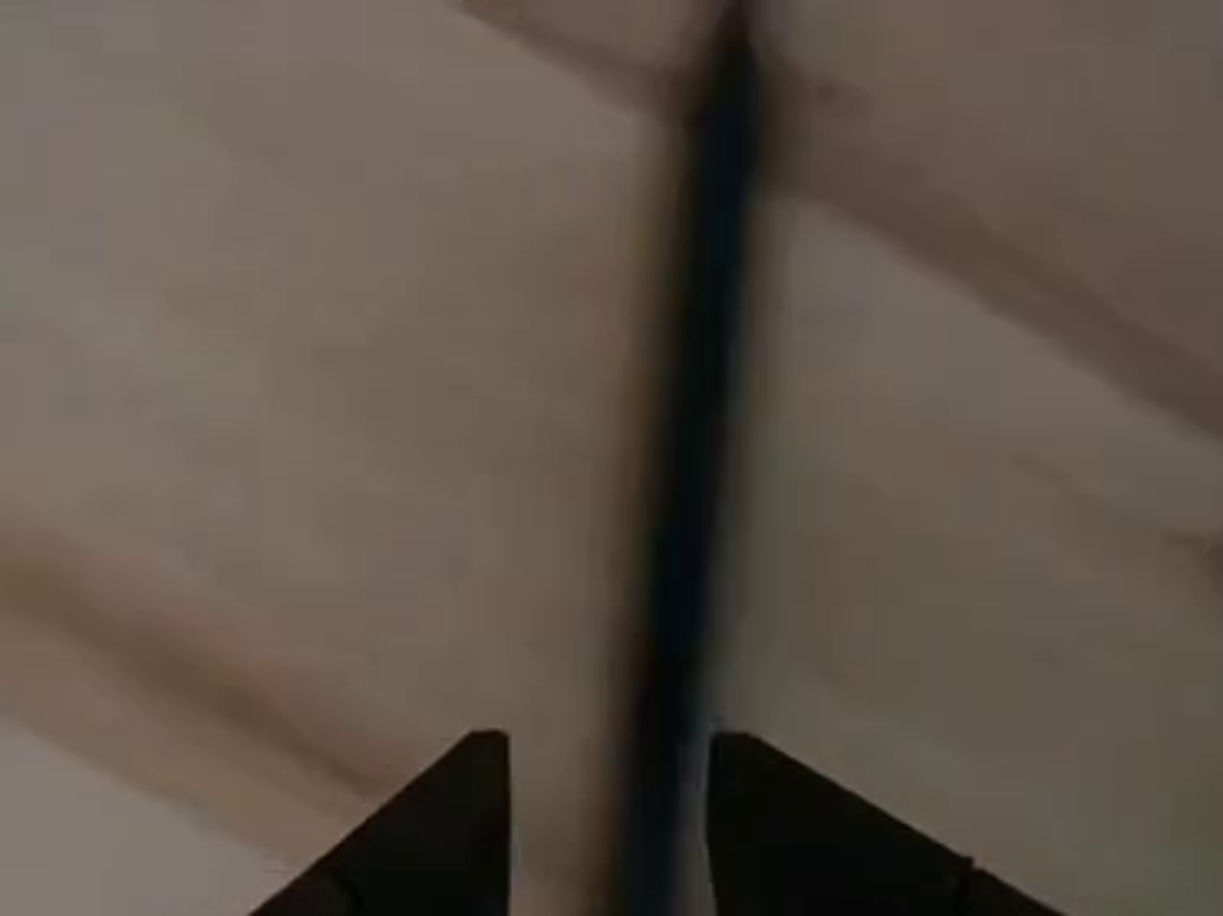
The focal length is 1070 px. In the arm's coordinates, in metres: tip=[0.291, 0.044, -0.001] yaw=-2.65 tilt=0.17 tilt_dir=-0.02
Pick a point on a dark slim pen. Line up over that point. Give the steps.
Dark slim pen: pixel (687, 495)
Where the gripper would land: (638, 740)
Error right in the picture ≈ 0.004 m
Error up in the picture ≈ 0.029 m
Picture right, in the arm's axes = (cos(yaw), sin(yaw)) = (cos(-2.65), sin(-2.65)) = (-0.882, -0.472)
Picture up, in the arm's axes = (-sin(yaw), cos(yaw)) = (0.472, -0.882)
Move = error right × picture right + error up × picture up = 0.004 × (-0.882, -0.472) + 0.029 × (0.472, -0.882) = (0.010, -0.027) m
Goal = tip + move = (0.291, 0.044) + (0.010, -0.027) = (0.301, 0.017) m
Length of the move = √(0.010² + (-0.027)²) = 0.029 m
Lined up to begin with (within 0.02 m)? 0.029 ≥ 0.02, so no
